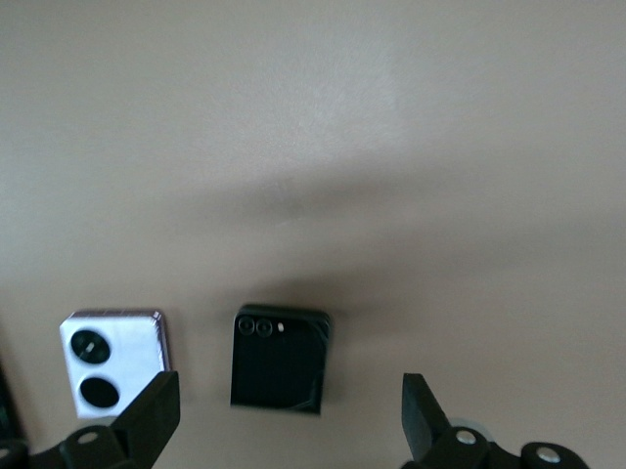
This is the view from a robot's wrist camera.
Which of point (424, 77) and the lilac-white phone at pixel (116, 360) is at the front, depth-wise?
Point (424, 77)
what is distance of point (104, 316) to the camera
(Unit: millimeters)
289 mm
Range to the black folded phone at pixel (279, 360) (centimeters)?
28.4 cm
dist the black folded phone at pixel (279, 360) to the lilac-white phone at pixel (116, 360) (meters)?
0.125 m
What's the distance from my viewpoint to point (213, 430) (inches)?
12.6 in
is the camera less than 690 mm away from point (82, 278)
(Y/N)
Y
